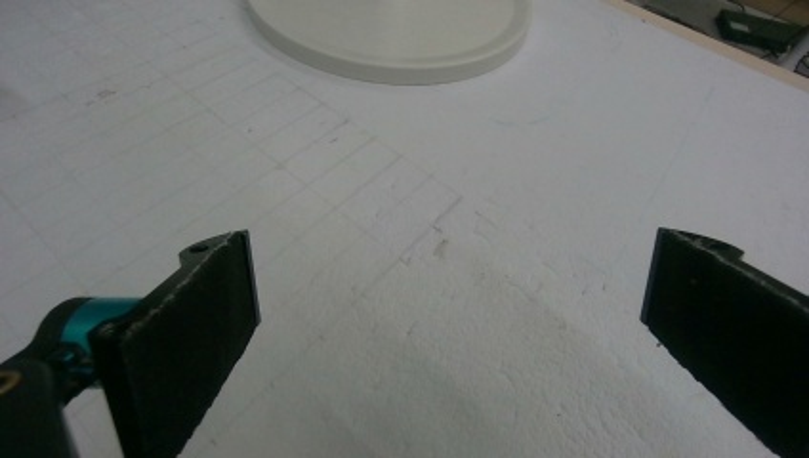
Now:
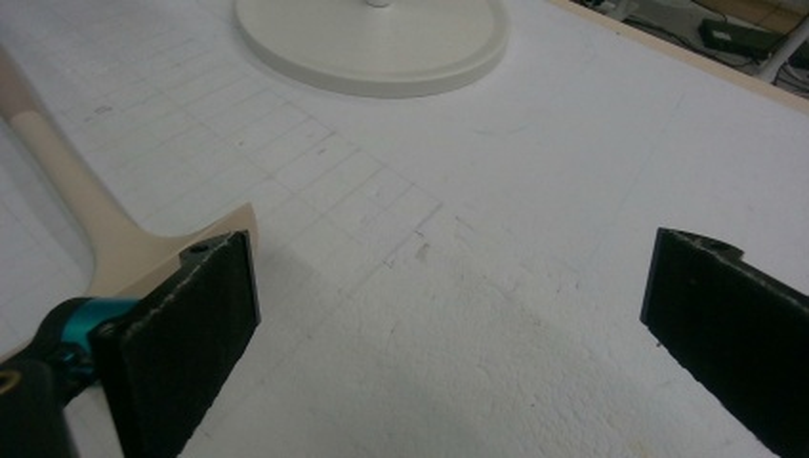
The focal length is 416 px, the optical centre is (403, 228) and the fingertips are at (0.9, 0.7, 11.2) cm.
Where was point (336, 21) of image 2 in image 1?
[349, 4]
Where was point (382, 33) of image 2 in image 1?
[397, 17]
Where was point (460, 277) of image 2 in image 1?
[481, 276]
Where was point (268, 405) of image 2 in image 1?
[277, 410]
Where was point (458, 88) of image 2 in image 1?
[477, 75]
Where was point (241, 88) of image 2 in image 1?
[250, 73]
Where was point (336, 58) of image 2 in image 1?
[350, 42]
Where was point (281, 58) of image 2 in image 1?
[292, 41]
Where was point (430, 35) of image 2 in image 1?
[447, 19]
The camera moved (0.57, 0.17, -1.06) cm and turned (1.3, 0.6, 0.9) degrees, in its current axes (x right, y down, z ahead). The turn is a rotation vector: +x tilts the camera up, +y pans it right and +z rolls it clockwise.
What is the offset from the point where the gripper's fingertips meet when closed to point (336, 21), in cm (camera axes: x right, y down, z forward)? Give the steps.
Match in image 1: (349, 4)
Lens distortion: small
Without the rotation = (349, 4) rotated by (-1.3, -0.6, -0.9) degrees = (342, 17)
Shift in x = 342 - 336 = 6 px, too small to triangulate
Depth ≈ 28.9 cm
Right of the camera = (x - centre x) * depth / focal length = (336 - 403) * 28.9 / 416 = -4.7 cm
Down from the camera = (y - centre y) * depth / focal length = (21 - 228) * 28.9 / 416 = -14.4 cm
Offset = (right, down, depth) - fingertips = (-4.7, -14.4, 28.9) - (0.9, 0.7, 11.2) = (-5.6, -15.1, 17.7) cm
Between the fingers? no
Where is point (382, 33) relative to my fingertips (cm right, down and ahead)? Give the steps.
Match in image 1: (397, 17)
Lens distortion: small
Without the rotation = (397, 17) rotated by (-1.3, -0.6, -0.9) degrees = (390, 29)
Shift in x = 390 - 382 = 8 px, too small to triangulate
Depth ≈ 28.5 cm
Right of the camera ≈ -1.5 cm
Down from the camera ≈ -13.5 cm
Offset = (right, down, depth) - fingertips = (-1.5, -13.5, 28.5) - (0.9, 0.7, 11.2) = (-2.4, -14.2, 17.3) cm
Between the fingers? no
